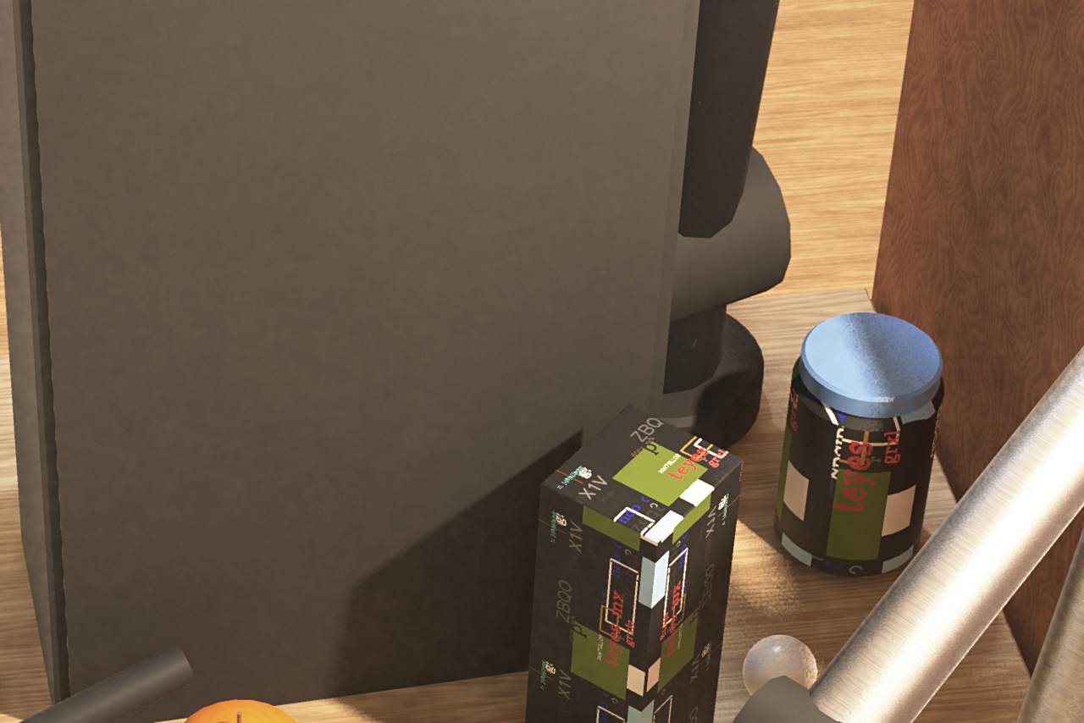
How much is the width of the jar?
A) 0.08 meters
B) 0.18 meters
A
From end to end, how long is the jar?
A) 0.06 meters
B) 0.15 meters
C) 0.10 meters
B
